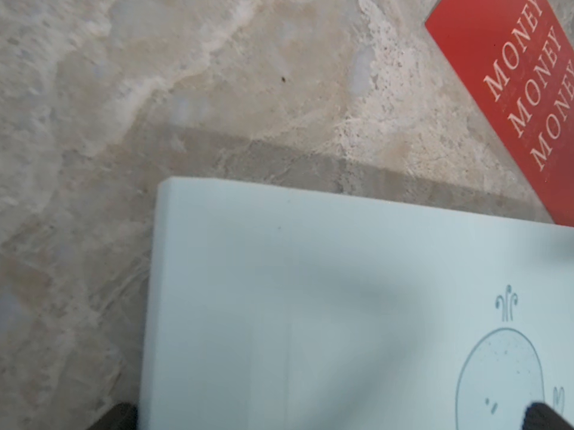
Give me the fingertip distance to the red MONEY card at 493,24.
[a] 246 millimeters
[b] 175 millimeters
-> b
